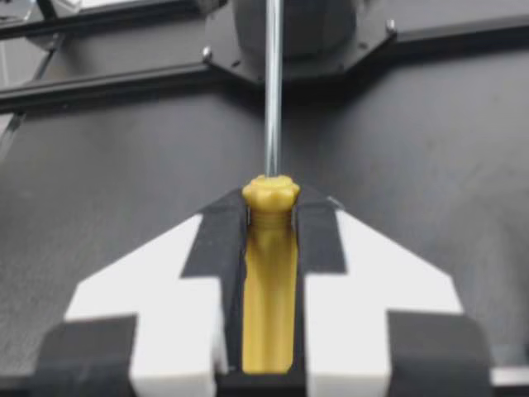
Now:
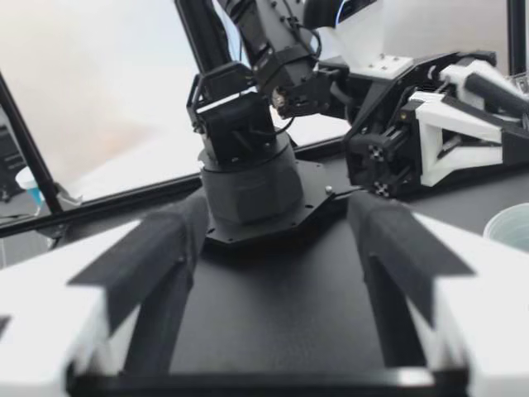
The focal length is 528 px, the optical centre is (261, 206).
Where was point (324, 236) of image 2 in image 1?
[376, 86]
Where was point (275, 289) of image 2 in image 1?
[311, 148]
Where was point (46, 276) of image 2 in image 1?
on the gripper
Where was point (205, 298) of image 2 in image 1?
[223, 149]
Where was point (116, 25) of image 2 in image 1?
out of view
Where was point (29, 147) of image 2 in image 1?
out of view
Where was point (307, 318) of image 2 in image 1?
[348, 190]
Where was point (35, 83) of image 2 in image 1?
out of view
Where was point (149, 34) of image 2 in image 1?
out of view
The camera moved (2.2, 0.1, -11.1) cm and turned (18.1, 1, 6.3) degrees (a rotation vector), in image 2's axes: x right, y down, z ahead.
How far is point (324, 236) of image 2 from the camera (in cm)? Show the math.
Same point in image 1: (376, 86)
Lens distortion: small
Corrected for the turn = (376, 86) rotated by (-18.1, -1, -6.3) degrees = (359, 244)
Shift in x = 359 − 324 = 35 px
Pixels from centre = 359 − 261 = 98 px
Depth = (focal length × move right − pixels from centre × move ahead) ÷ shift = (528 × 2.2 − 98 × (-11.1)) ÷ 35 = (1161.6 − (-1087.8)) ÷ 35 = 2249.4 ÷ 35 = 64.3 cm
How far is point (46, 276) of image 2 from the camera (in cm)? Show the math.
Same point in image 1: it moves with the camera, so can't triangulate
Depth by eye ≈ 7.5 cm
